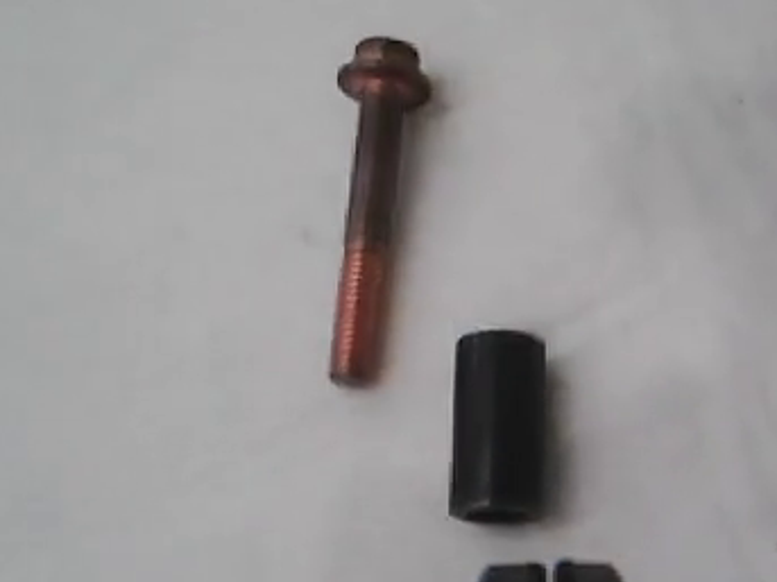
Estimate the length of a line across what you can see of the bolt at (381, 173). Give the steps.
Real size ≈ 7.2 cm
Edge pixels: (376, 373), (385, 40)
Apparent size = √((385 − 376)² + (373 − 40)²) = 333 px
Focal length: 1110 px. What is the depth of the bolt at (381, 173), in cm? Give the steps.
Distance = focal length × real size ÷ apparent size = 1110 × 7.2 ÷ 333 = 24.0 cm
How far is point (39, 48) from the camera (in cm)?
29.2
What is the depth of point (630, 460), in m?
0.215
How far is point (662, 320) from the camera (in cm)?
22.2
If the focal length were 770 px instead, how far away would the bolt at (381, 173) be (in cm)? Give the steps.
Distance = focal length × real size ÷ apparent size = 770 × 7.2 ÷ 333 = 16.6 cm
